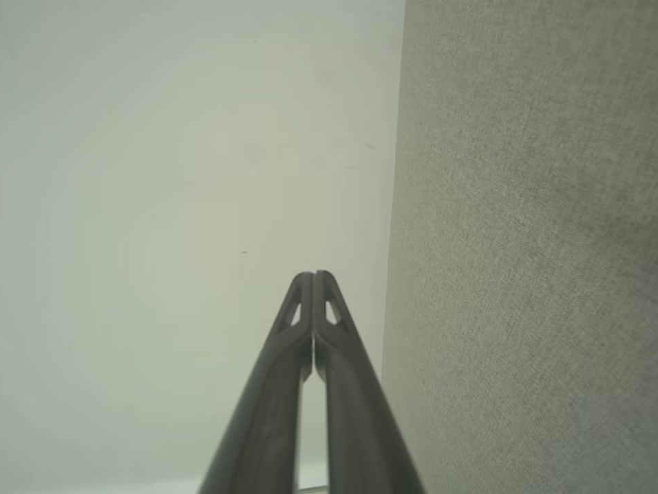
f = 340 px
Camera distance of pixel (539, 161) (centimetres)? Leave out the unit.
15.8

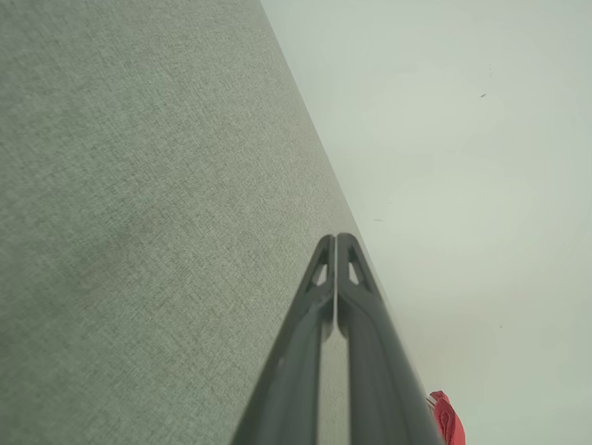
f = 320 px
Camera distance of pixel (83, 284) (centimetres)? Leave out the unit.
15.3

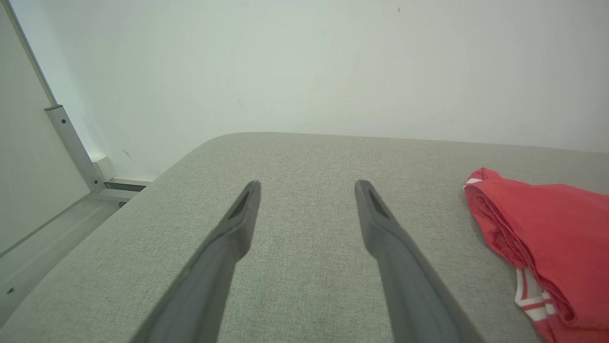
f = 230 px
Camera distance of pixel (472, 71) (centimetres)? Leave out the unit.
54.5

